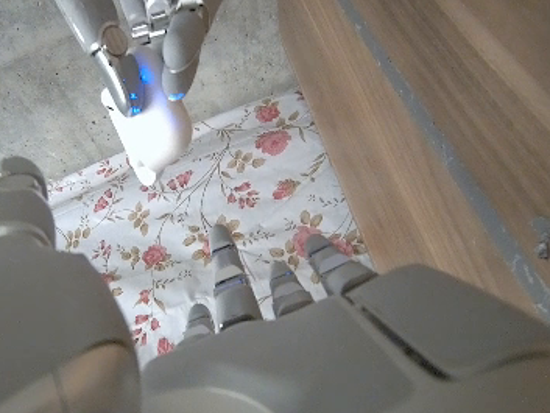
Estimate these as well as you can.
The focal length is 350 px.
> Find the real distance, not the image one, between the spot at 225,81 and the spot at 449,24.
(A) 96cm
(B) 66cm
B
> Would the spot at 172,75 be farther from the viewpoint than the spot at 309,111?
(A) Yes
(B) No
B
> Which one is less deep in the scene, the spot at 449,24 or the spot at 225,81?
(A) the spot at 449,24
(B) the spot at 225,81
A
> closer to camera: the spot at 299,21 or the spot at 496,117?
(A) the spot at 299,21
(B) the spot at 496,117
B
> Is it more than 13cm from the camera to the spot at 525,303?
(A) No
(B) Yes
B
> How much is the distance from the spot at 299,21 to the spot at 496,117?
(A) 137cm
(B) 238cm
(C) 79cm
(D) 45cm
D
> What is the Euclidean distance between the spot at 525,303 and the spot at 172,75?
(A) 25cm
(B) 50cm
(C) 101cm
A
